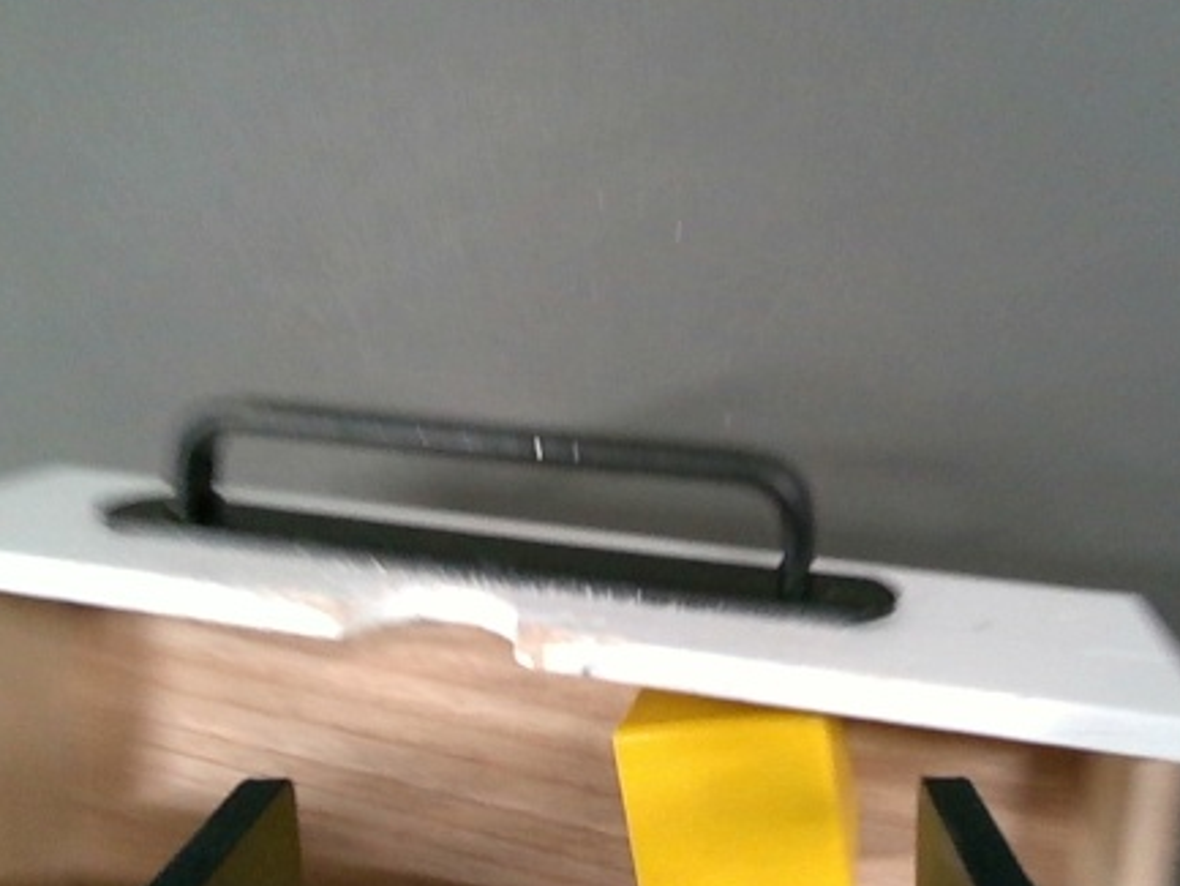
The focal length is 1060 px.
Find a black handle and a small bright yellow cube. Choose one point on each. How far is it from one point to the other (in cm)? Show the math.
Black handle: pixel (262, 418), depth ≈ 27.3 cm
Small bright yellow cube: pixel (737, 791), depth ≈ 24.6 cm
Difference in the image plane ≈ 14.9 cm
Depth difference = 27.3 − 24.6 = 2.7 cm
Total distance = √(difference in the image plane² + depth difference²) = √(14.9² + 2.7²) = 15.1 cm
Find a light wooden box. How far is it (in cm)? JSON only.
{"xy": [88, 677], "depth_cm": 32.5}
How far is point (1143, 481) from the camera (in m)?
0.374
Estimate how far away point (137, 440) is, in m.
0.442
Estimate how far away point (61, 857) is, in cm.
33.2
